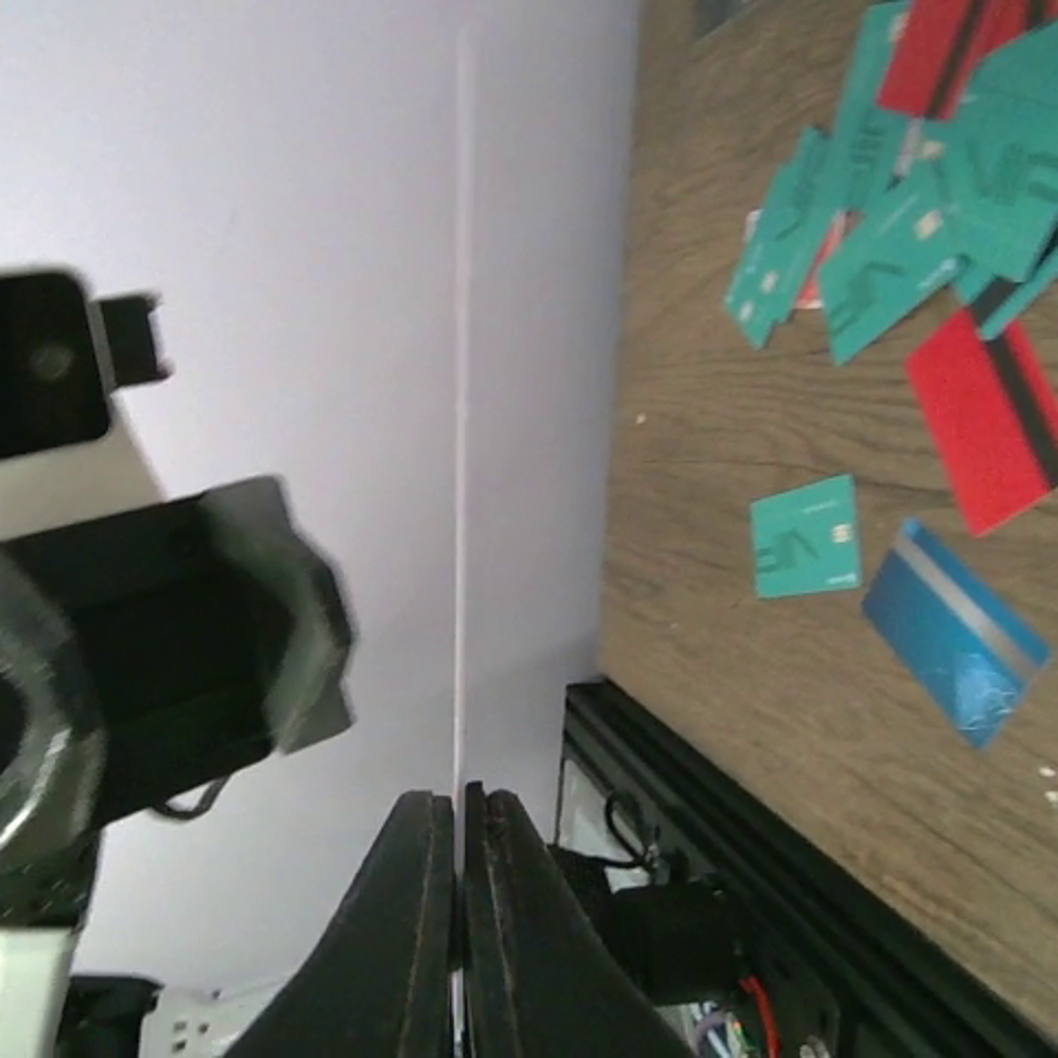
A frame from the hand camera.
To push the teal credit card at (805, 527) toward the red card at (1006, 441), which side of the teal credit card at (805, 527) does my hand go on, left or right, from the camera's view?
left
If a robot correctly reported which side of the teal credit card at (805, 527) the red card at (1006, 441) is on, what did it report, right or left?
right
